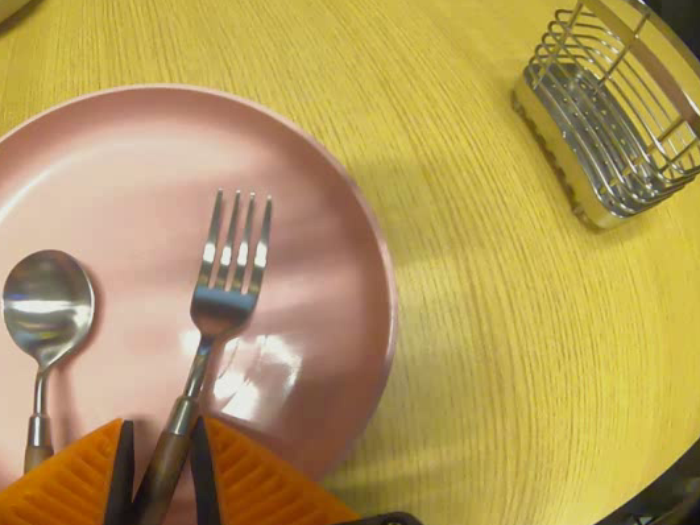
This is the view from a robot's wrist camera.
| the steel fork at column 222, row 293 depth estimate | 0.16 meters |
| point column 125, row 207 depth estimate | 0.17 meters |
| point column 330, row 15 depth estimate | 0.24 meters |
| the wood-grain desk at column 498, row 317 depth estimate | 0.20 meters |
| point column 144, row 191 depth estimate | 0.17 meters |
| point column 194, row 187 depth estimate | 0.18 meters |
